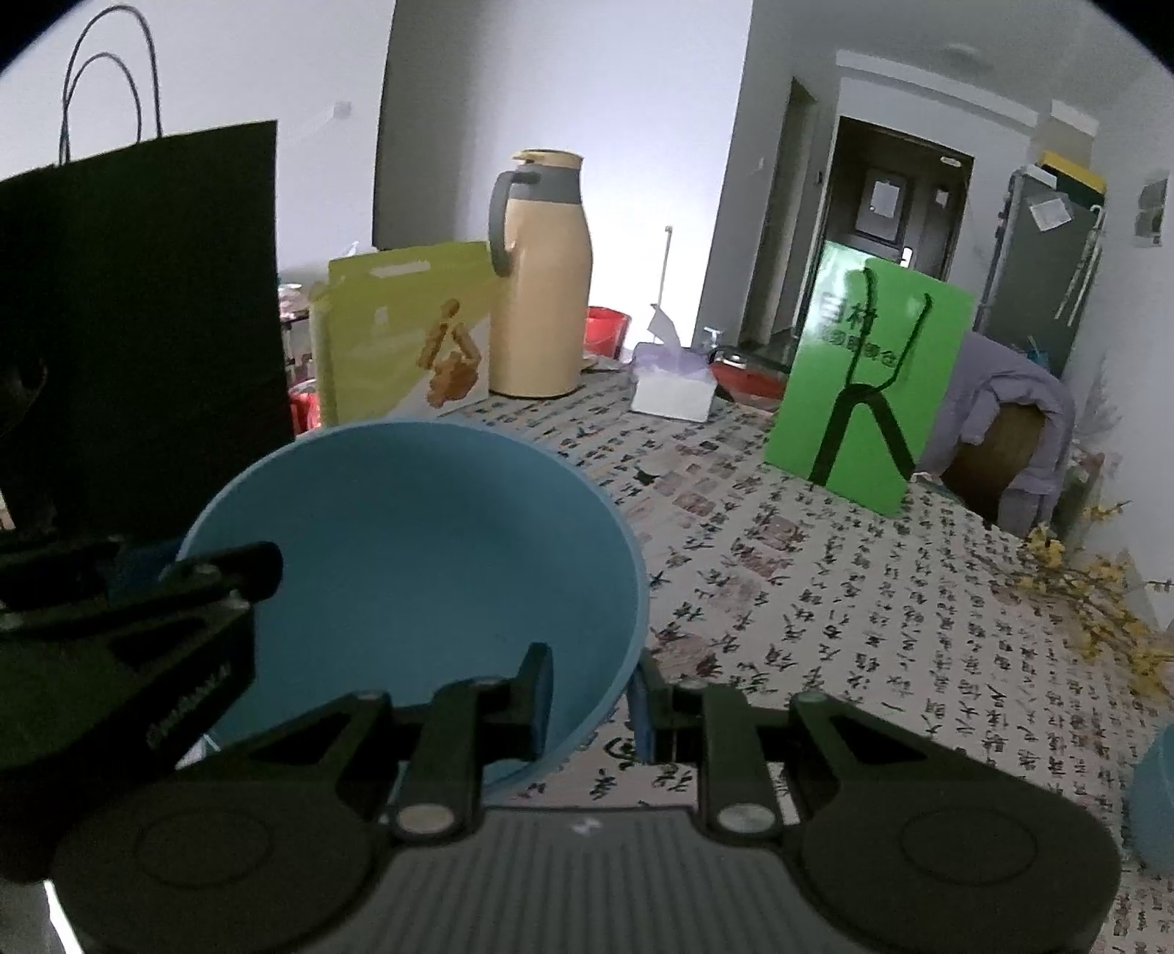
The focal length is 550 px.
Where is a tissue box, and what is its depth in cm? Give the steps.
Location: (674, 379)
Edges: (634, 376), (714, 388)
Size in the image = √((714 - 634)² + (388 - 376)²) = 81 px
Physical size ≈ 10.5 cm
Distance = focal length · physical size / size in the image = 550 · 10.5 / 81 = 71.3 cm
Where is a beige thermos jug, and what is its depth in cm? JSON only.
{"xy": [540, 240], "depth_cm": 58.5}
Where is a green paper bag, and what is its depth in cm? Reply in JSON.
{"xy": [882, 332], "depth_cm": 49.8}
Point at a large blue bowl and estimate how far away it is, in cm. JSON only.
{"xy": [438, 548], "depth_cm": 21.2}
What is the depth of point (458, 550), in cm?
21.3
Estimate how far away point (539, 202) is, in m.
0.565
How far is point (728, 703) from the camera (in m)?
0.093
